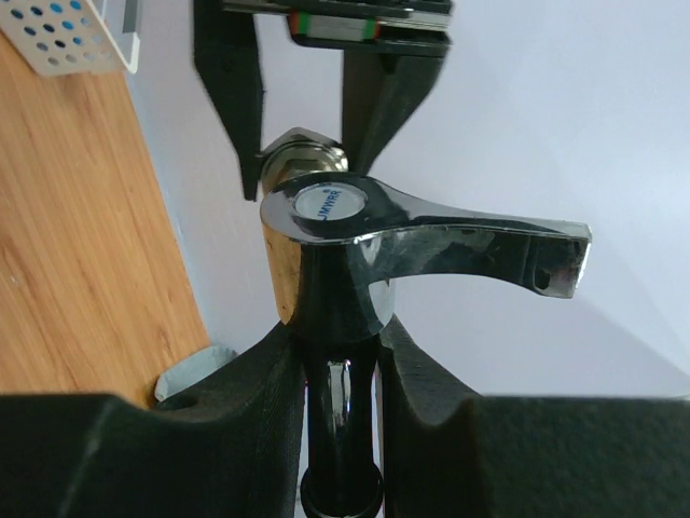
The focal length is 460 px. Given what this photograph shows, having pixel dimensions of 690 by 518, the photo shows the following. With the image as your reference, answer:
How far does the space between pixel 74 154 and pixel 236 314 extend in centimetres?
37.0

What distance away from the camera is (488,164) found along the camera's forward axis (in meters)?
0.722

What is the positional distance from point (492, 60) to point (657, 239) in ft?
1.421

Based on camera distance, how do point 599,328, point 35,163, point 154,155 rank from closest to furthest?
point 35,163, point 154,155, point 599,328

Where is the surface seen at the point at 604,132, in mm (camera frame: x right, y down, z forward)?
(415, -203, 720)

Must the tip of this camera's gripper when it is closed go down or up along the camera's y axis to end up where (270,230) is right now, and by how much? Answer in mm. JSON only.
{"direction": "up", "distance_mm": 25}

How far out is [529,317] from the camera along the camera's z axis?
812 mm

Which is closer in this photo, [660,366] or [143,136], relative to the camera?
[143,136]

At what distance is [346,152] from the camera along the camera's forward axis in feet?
0.698

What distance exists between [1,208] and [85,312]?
120 mm

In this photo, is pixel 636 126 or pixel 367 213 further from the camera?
pixel 636 126

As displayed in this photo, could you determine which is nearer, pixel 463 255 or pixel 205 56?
pixel 463 255

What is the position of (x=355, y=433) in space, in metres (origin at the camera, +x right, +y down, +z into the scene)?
(0.003, 0.041, 0.109)

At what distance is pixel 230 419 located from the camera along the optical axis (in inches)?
2.40

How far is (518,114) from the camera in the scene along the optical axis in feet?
2.303

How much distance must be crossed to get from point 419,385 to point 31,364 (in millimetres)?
366

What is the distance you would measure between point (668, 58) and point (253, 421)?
2.879 feet

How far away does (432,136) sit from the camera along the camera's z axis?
2.299 feet

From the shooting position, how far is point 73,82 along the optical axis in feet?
1.625

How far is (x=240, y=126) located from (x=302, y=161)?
29 millimetres

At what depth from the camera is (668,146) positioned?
0.737 m

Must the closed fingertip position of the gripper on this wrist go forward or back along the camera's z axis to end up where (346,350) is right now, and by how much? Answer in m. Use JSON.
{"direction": "back", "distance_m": 0.043}

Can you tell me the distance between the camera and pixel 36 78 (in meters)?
0.429

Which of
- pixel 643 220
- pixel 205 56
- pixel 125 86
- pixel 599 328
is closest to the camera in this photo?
pixel 205 56

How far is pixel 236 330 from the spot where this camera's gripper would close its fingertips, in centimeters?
66.1

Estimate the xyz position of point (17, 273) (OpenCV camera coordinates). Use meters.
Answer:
(-0.246, 0.011, 0.355)

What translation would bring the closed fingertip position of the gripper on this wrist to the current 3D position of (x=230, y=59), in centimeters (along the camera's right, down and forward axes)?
(-3.9, -8.7, 1.0)
